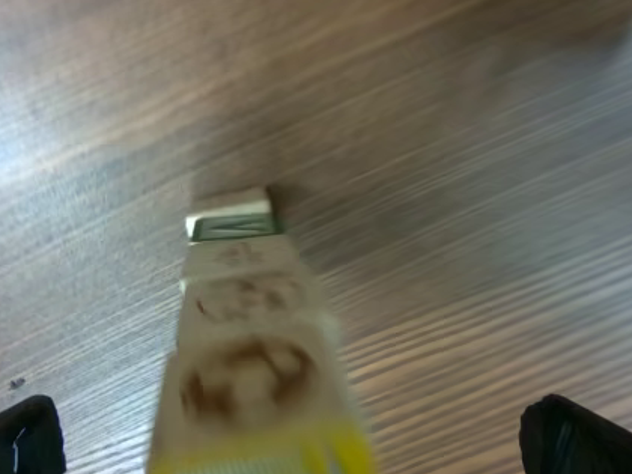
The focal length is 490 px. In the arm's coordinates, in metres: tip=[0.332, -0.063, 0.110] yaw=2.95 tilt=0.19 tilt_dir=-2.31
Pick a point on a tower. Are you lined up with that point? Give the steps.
Tower: at (256, 354)
Going straight down, the gripper lands at: (271, 242)
Gap right in the picture: about -0.007 m
Gap up in the picture: about 0.019 m, after correcting for the viewing angle (in raw pixels, the point is below the landing spot)
Picture right, in the arm's axes = (cos(yaw), sin(yaw)) = (cos(2.95), sin(2.95)) = (-0.982, 0.190)
Picture up, in the arm's axes = (-sin(yaw), cos(yaw)) = (-0.190, -0.982)
Move = gap right * picture right + gap up * picture up = -0.007 * (-0.982, 0.190) + 0.019 * (-0.190, -0.982) = (0.003, -0.020) m
Goal = tip + move = (0.332, -0.063) + (0.003, -0.020) = (0.335, -0.083) m
Distance to move = sqrt(0.003^2 + (-0.020)^2) = 0.02022 m
Lined up (within 0.02 m)? 0.02022 >= 0.02, so no
